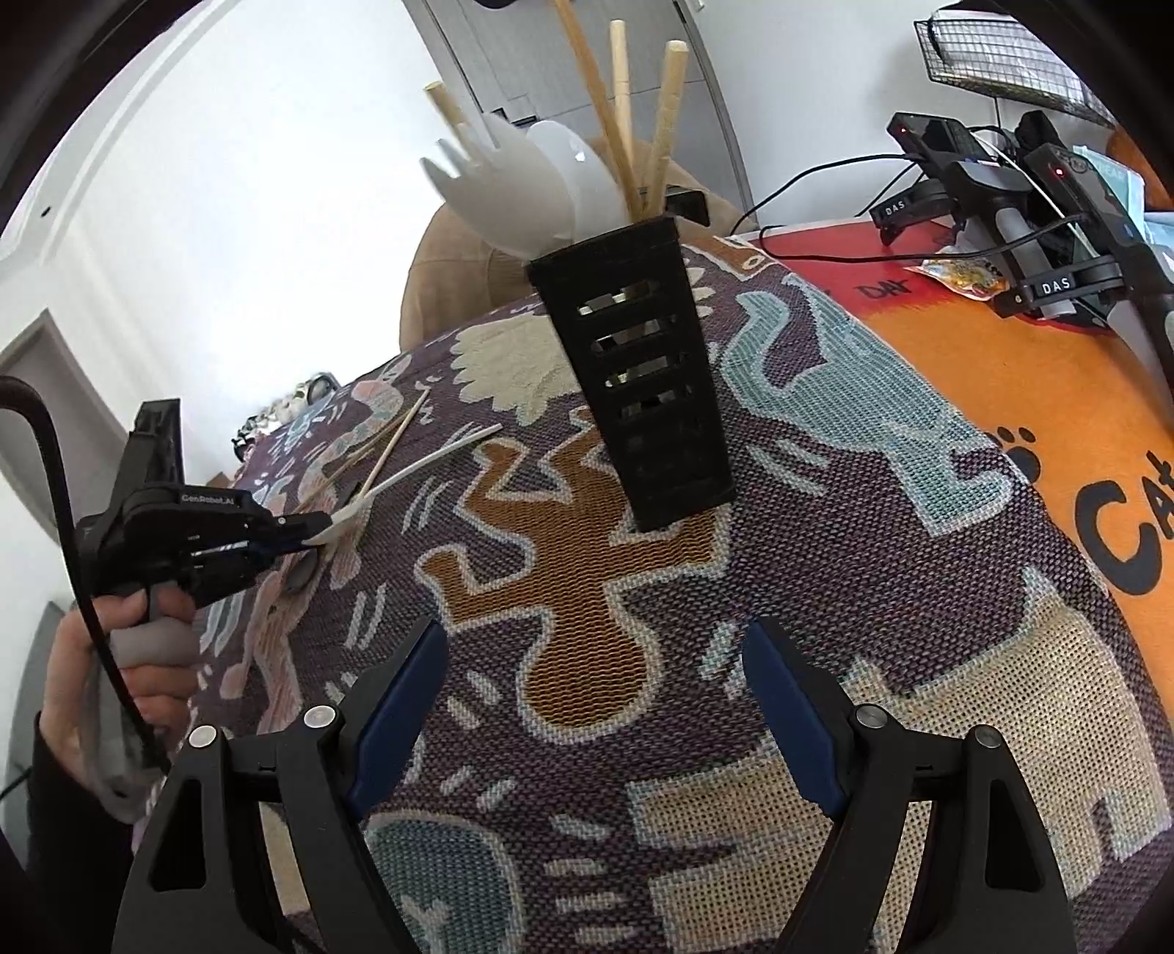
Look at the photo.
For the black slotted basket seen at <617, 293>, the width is 4.3 cm.
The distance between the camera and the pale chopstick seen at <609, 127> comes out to 8.8 cm.
